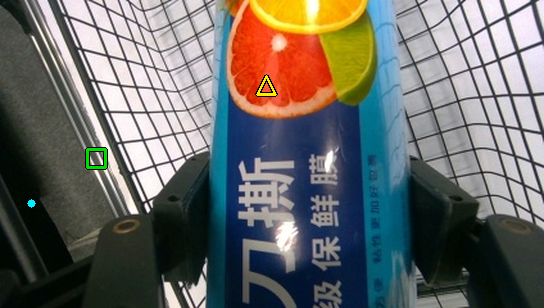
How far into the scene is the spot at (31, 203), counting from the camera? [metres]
1.097

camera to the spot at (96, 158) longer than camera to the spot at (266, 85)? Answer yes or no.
Yes

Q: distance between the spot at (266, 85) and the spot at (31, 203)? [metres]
1.425

